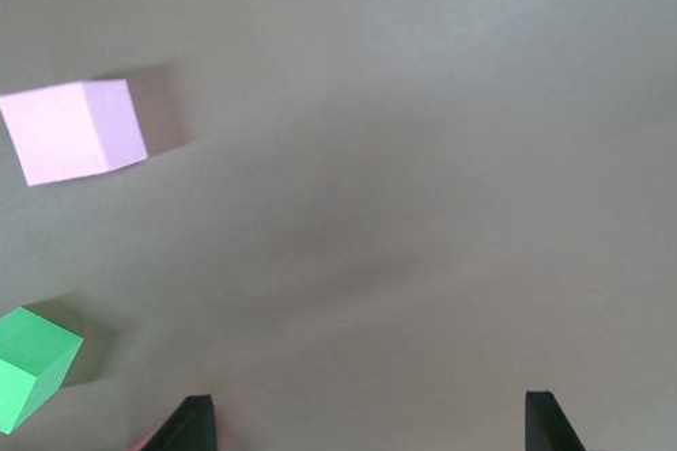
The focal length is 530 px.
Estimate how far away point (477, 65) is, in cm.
40.0
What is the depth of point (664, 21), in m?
0.392
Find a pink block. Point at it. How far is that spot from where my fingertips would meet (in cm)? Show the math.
Where the fingertips would meet: at (370, 402), depth ≈ 16.4 cm
Pink block: at (74, 128), depth ≈ 35.3 cm
Ahead = object depth - fingertip depth = 35.3 - 16.4 = 18.9 cm
Right of the fingertips ≈ -21.3 cm
Down from the fingertips ≈ -11.6 cm
Distance = √(ahead² + right² + down²) = √(18.9² + (-21.3)² + (-11.6)²) = 30.7 cm
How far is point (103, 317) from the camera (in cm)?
45.4
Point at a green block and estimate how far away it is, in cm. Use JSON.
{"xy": [19, 357], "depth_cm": 40.9}
